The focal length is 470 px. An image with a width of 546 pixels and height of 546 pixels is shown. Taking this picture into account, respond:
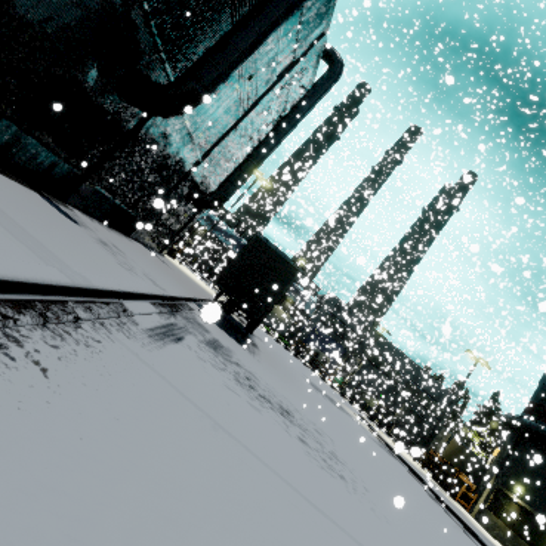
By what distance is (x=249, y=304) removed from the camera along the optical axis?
814 inches

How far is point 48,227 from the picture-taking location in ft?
30.5

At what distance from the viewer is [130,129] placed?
1550 centimetres

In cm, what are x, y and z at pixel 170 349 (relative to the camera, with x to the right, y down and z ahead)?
(-180, 132, 936)

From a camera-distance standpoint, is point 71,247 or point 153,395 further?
point 71,247

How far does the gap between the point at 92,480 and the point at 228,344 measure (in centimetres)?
1404

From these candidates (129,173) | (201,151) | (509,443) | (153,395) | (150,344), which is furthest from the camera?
(509,443)

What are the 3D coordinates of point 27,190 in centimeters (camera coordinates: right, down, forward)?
(-561, -203, 1163)

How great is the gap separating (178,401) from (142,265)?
1013cm

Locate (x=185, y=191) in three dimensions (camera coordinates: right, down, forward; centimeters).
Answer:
(-461, -456, 2605)

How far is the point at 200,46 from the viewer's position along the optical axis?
1483cm

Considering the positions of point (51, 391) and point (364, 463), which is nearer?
point (51, 391)

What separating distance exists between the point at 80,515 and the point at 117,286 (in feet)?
20.1

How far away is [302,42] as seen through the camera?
22785 mm

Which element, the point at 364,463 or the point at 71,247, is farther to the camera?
the point at 364,463

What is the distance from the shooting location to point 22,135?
11.6m

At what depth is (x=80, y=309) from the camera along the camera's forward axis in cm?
680

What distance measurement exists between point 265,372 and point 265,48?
13.3 metres

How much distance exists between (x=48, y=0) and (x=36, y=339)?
7.23 m

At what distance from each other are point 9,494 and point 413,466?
107ft

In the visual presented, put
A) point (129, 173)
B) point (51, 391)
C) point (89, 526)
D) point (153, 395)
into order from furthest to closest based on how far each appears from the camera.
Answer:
point (129, 173)
point (153, 395)
point (51, 391)
point (89, 526)

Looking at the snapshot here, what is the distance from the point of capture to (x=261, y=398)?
40.0 feet

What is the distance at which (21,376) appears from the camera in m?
4.16
